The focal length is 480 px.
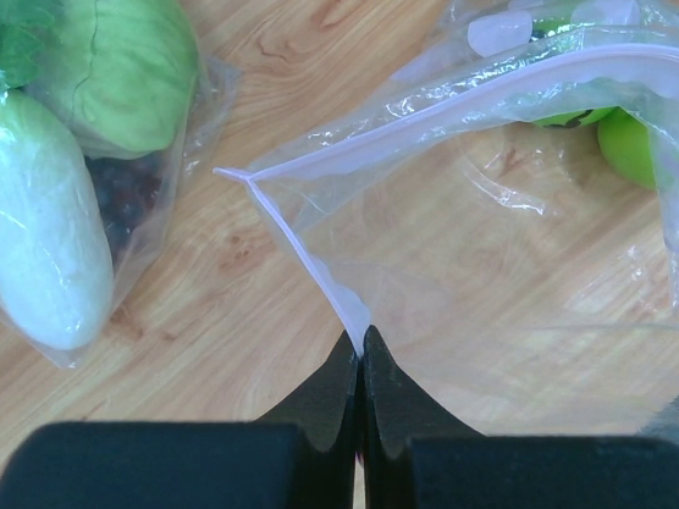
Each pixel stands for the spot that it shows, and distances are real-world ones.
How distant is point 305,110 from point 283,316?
14.0 centimetres

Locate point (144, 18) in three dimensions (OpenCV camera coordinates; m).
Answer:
(-0.093, -0.113, 0.236)

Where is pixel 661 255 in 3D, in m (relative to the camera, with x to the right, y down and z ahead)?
(0.226, 0.001, 0.321)

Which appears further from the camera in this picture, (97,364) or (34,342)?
(97,364)

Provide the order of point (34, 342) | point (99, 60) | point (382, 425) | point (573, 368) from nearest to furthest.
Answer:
1. point (382, 425)
2. point (99, 60)
3. point (34, 342)
4. point (573, 368)

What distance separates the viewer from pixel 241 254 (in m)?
0.322

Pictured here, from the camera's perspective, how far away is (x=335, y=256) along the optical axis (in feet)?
1.056

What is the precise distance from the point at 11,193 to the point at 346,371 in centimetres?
18.4

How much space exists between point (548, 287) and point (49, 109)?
30.9 centimetres

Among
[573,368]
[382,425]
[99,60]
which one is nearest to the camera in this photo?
[382,425]

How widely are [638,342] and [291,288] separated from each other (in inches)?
9.60

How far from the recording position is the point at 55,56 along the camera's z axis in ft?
0.739

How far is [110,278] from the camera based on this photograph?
10.07 inches

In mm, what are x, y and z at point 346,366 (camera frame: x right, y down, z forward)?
(2, 25, 107)

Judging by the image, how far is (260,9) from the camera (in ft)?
1.083

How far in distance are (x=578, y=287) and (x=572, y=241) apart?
0.107 feet

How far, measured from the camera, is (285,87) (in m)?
0.328

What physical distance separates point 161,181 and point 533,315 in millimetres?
254

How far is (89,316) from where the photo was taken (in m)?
0.247

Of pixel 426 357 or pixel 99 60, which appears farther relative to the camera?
pixel 426 357

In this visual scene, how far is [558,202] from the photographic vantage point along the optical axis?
12.71 inches

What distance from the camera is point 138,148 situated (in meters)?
0.264

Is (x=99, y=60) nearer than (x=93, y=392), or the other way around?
(x=99, y=60)
